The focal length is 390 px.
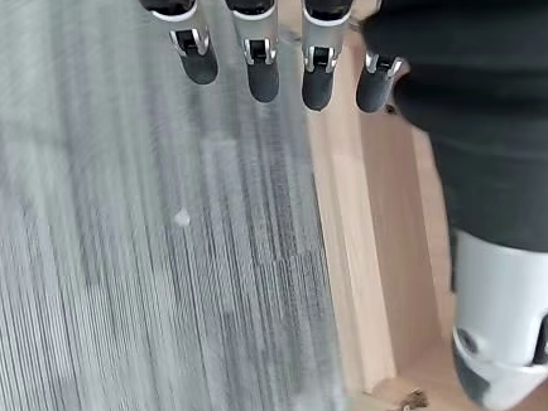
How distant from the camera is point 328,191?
2.821ft

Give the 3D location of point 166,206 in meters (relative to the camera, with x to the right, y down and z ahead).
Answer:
(-0.176, 0.000, 0.652)

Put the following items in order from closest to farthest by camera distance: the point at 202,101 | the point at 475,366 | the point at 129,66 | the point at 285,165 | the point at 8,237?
the point at 475,366, the point at 8,237, the point at 129,66, the point at 202,101, the point at 285,165

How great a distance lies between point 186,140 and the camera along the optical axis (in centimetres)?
68.2

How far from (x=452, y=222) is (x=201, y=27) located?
111mm

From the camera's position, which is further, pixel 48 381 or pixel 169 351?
pixel 169 351

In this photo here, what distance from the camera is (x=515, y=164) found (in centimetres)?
5.8

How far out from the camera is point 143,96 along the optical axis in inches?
25.06

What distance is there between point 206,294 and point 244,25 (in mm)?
601

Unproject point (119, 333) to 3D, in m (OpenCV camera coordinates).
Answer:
(-0.226, 0.188, 0.594)

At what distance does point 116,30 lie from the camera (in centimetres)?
61.4

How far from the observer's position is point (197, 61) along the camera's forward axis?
159 millimetres

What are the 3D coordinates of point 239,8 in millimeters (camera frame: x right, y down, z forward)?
(-11, -66, 131)

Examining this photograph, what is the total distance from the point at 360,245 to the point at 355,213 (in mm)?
73

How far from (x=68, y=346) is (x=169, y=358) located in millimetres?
153

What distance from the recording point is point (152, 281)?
0.631 meters

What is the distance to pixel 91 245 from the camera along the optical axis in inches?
22.69

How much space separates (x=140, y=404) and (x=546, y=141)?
67.1 centimetres

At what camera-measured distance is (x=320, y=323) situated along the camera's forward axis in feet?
2.901

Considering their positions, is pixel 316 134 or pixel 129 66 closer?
pixel 129 66

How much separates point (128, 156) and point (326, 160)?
1.367ft

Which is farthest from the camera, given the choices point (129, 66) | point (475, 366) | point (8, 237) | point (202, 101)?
point (202, 101)

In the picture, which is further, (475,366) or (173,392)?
(173,392)
